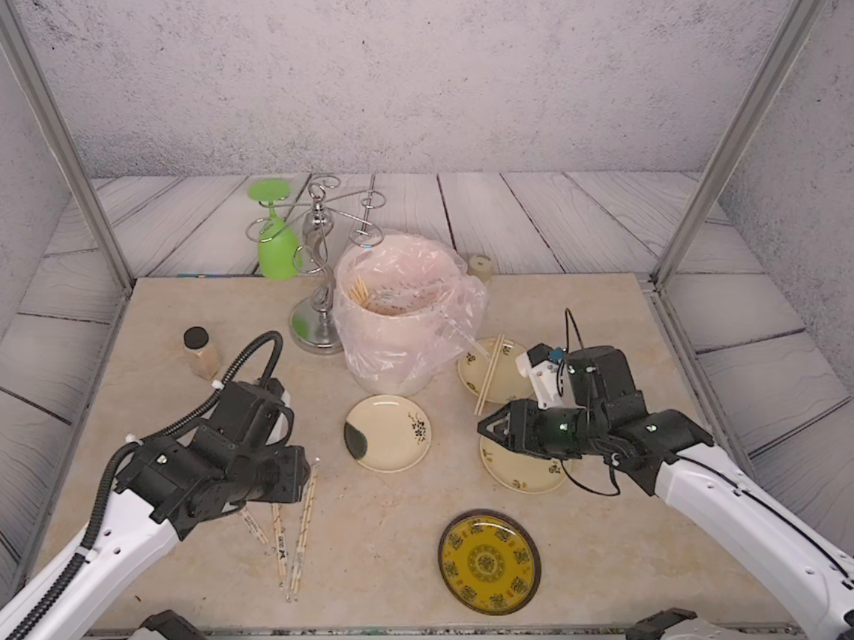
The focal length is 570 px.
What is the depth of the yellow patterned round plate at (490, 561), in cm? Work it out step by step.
Physical size ~ 15.1 cm
Edge pixels: (454, 596), (525, 526)
Size in pixels = sqrt((525 - 454)**2 + (596 - 526)**2) = 100 px
Depth = focal length * physical size / size in pixels = 570 * 15.1 / 100 = 86.1 cm
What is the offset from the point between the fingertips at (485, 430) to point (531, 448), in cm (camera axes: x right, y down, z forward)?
3.5, 0.2, -10.2
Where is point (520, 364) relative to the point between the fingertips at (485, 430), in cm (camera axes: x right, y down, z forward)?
4.2, -9.6, -2.8
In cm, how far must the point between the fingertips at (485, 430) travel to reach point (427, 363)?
13.9
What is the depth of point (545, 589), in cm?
82.7
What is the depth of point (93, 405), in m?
1.067
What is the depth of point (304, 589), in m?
0.825
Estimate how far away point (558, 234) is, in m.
1.192
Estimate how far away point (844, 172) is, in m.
0.798
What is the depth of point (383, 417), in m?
1.008
